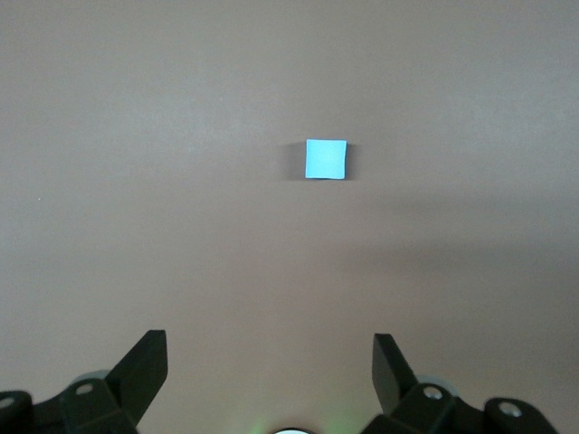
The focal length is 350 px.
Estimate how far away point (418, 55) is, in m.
0.564
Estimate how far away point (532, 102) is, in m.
0.567
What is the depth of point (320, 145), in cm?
53.8
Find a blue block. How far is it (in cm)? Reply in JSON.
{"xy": [324, 154], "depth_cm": 54.1}
